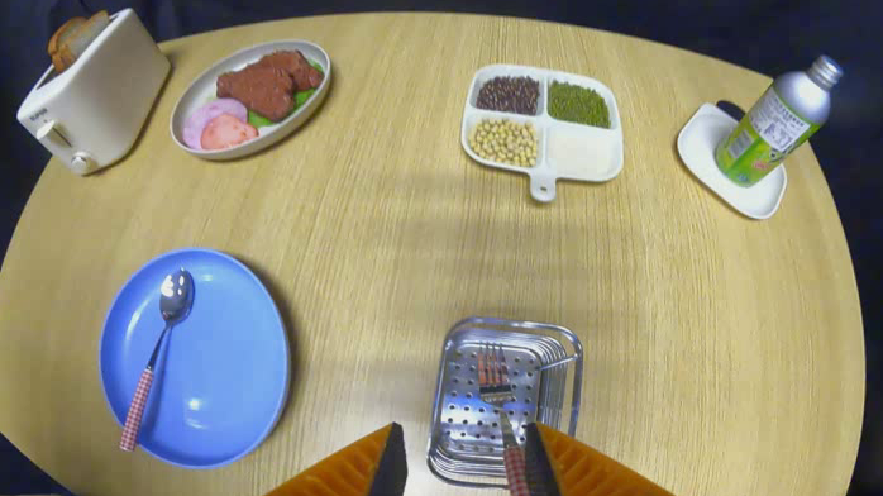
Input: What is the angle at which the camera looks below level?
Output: 66°.
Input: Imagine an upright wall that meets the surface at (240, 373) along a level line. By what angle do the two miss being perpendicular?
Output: 6°.
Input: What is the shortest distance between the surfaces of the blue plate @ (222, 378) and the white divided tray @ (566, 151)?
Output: 22.1 cm.
